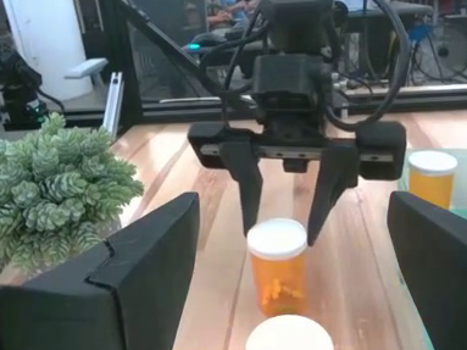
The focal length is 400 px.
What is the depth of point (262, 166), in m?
0.573
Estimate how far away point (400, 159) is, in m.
0.318
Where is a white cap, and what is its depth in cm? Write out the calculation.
Position in the image: (289, 335)
Edge pixels: (250, 335), (328, 335)
Span in pixels = 328 - 250 = 78 px
Actual span ~ 4.2 cm
Depth = focal length * actual span / span in pixels = 400 * 4.2 / 78 = 21.5 cm
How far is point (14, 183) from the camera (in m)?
0.303
